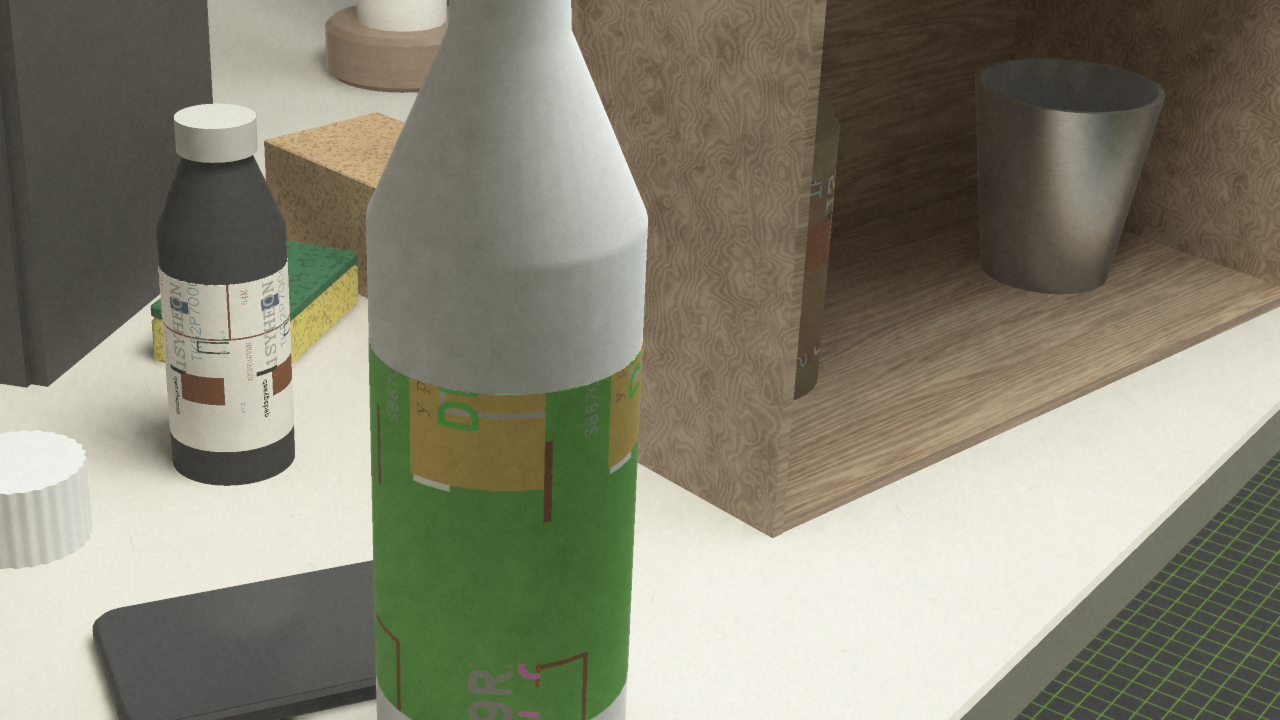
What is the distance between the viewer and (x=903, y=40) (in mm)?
992

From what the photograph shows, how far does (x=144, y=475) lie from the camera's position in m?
0.762

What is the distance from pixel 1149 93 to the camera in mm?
948

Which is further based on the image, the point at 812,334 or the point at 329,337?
the point at 329,337

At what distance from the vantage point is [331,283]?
0.883 metres

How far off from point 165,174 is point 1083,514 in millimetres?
451

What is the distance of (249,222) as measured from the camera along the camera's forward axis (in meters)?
0.719

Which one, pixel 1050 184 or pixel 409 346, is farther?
pixel 1050 184

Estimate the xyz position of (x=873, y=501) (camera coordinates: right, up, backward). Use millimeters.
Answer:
(93, -56, -767)

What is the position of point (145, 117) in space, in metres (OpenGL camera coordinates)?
(-0.226, 0.111, -0.883)

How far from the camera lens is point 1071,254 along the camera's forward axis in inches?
37.03

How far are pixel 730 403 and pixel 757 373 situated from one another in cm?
2.2

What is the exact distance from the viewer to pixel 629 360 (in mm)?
523

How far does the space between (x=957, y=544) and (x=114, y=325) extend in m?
0.398

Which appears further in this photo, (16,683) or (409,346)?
(16,683)

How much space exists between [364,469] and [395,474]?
9.86 inches

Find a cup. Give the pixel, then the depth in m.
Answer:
(1058, 168), 0.916 m

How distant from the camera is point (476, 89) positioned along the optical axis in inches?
19.18
